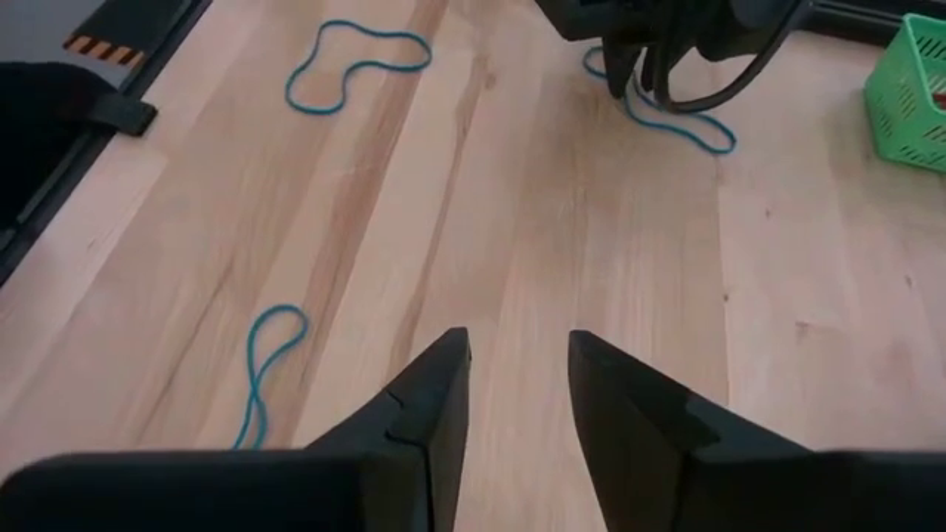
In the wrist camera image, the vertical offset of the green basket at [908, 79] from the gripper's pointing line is 0.06 m up.
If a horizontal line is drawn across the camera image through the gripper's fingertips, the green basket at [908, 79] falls above it.
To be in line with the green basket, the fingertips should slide 0.32 m right.
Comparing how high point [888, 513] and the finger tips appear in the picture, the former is lower.
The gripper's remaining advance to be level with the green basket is 0.29 m.
